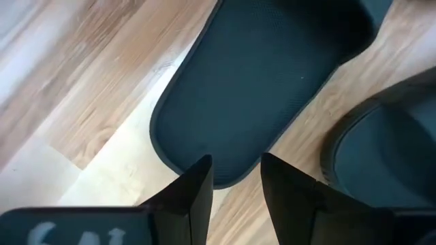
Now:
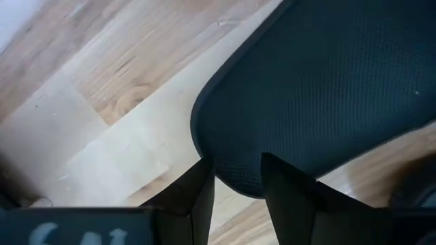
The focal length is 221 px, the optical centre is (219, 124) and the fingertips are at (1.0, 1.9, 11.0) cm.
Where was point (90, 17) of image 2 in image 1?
[57, 87]
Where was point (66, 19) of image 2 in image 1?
[36, 93]
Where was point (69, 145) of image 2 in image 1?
[47, 197]
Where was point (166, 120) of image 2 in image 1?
[130, 151]
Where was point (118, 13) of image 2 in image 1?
[78, 80]
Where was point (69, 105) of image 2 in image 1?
[44, 161]
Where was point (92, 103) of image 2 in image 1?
[65, 154]
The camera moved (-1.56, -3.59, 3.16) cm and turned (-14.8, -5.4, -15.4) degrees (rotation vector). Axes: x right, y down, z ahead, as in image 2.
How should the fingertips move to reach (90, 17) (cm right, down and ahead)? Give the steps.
In image 1: (57, 87)
Lens distortion: small
With the camera's turn undone = (57, 87) rotated by (14.8, 5.4, 15.4) degrees = (96, -13)
Parallax in y = -13 − 17 = -30 px
Pixels from centre = -13 − 124 = -137 px
Depth = (focal length × move down − pixels from centre × move ahead) ÷ parallax = (221 × (-3.59) − (-137) × 3.16) ÷ (-30) = (-793.39 − (-432.92)) ÷ (-30) = -360.47 ÷ (-30) = 12.0 cm
Right of the camera = (x − centre x) × depth ÷ focal length = (90 − 219) × 12.0 ÷ 221 = -7.0 cm
Down from the camera = (y − centre y) × depth ÷ focal length = (17 − 124) × 12.0 ÷ 221 = -5.8 cm
From the fingertips = (right, down, depth) − fingertips = (-7.0, -5.8, 12.0) − (1.0, 1.9, 11.0) = (-8.0, -7.7, 1.0) cm
Would closing now pinch that exact spot? no
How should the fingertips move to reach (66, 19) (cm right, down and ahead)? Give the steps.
In image 1: (36, 93)
Lens distortion: small
With the camera's turn undone = (36, 93) rotated by (14.8, 5.4, 15.4) degrees = (75, -12)
Parallax in y = -12 − 19 = -31 px
Pixels from centre = -12 − 124 = -136 px
Depth = (focal length × move down − pixels from centre × move ahead) ÷ parallax = (221 × (-3.59) − (-136) × 3.16) ÷ (-31) = (-793.39 − (-429.76)) ÷ (-31) = -363.63 ÷ (-31) = 11.7 cm
Right of the camera ≈ -8.2 cm
Down from the camera ≈ -5.7 cm
From the fingertips = (right, down, depth) − fingertips = (-8.2, -5.7, 11.7) − (1.0, 1.9, 11.0) = (-9.2, -7.6, 0.7) cm
Would closing now pinch that exact spot? no
